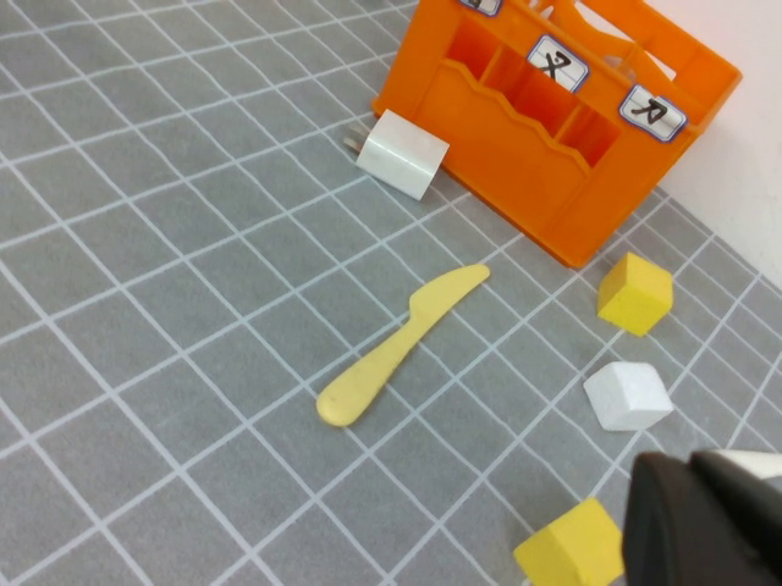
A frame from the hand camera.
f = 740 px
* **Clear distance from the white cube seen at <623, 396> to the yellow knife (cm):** 8.5
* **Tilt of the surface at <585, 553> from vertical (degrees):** 89
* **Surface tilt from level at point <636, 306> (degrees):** 86
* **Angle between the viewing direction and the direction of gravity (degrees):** 46
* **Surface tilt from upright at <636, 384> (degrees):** 85
